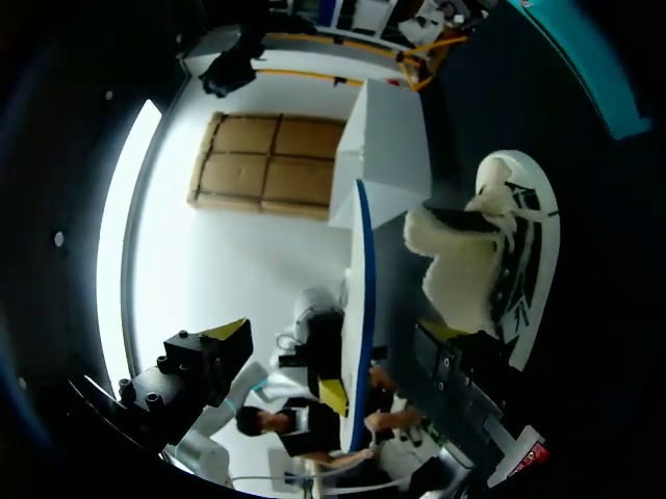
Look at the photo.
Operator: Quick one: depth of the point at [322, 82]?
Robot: The camera is 160.6cm from the point at [322, 82].
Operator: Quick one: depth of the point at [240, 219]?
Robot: The camera is 148.4cm from the point at [240, 219].
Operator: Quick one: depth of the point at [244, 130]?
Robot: The camera is 143.1cm from the point at [244, 130].
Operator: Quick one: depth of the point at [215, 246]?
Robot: The camera is 144.3cm from the point at [215, 246].
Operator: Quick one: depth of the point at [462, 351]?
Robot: The camera is 6.6cm from the point at [462, 351].
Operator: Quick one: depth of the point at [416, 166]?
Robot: The camera is 38.2cm from the point at [416, 166].
